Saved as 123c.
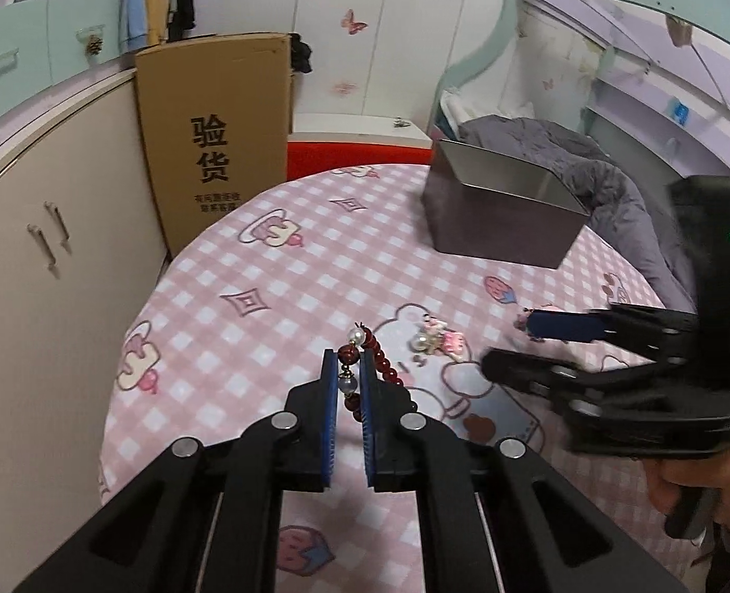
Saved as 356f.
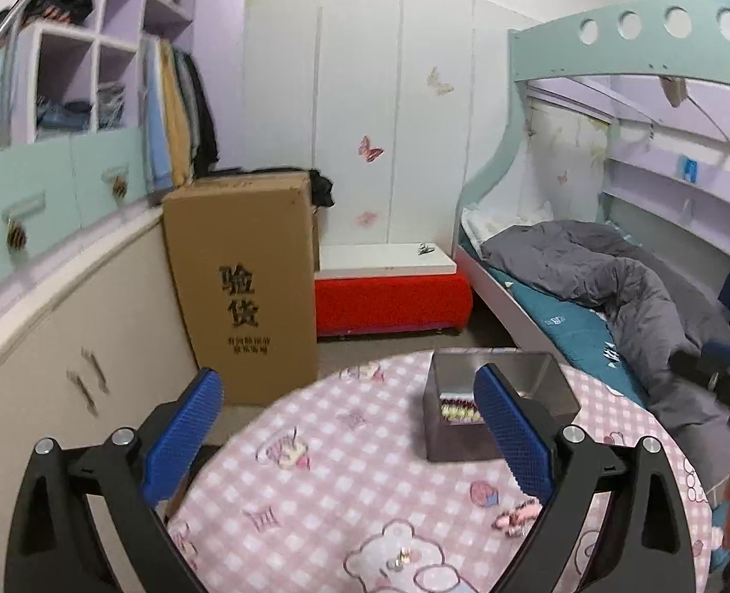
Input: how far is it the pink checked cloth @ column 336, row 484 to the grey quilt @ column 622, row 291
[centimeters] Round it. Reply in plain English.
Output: Measured in 3D, the distance from the pink checked cloth @ column 336, row 484 to the grey quilt @ column 622, row 291 is 118 cm.
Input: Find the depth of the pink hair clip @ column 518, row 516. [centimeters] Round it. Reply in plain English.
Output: The pink hair clip @ column 518, row 516 appears at a camera distance of 21 cm.
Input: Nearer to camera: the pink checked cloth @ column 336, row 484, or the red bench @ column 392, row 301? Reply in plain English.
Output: Between the pink checked cloth @ column 336, row 484 and the red bench @ column 392, row 301, the lens is nearest to the pink checked cloth.
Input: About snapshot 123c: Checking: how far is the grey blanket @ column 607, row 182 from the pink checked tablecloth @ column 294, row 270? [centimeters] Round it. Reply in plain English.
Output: Measured in 3D, the distance from the grey blanket @ column 607, row 182 to the pink checked tablecloth @ column 294, row 270 is 120 cm.
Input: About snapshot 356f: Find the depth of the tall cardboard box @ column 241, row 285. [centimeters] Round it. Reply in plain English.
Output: The tall cardboard box @ column 241, row 285 sits 93 cm from the camera.
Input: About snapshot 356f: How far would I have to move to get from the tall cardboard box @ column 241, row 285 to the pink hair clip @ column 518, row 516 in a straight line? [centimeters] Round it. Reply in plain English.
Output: The actual distance between the tall cardboard box @ column 241, row 285 and the pink hair clip @ column 518, row 516 is close to 91 cm.
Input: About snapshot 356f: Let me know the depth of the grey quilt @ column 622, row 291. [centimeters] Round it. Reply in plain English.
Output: Looking through the camera, the grey quilt @ column 622, row 291 is about 90 cm away.
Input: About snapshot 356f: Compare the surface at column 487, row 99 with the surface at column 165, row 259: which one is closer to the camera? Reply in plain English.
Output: Of the surface at column 487, row 99 and the surface at column 165, row 259, the shallower in depth is the surface at column 165, row 259.
